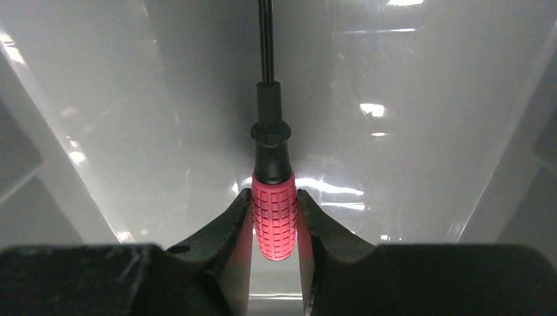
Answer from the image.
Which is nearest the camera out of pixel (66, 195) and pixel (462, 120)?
pixel (462, 120)
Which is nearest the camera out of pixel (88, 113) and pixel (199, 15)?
pixel (199, 15)
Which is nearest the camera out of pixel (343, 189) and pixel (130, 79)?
pixel (130, 79)
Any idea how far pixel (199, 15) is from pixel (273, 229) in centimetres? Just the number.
10.2
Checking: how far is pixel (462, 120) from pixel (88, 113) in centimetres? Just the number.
19.5
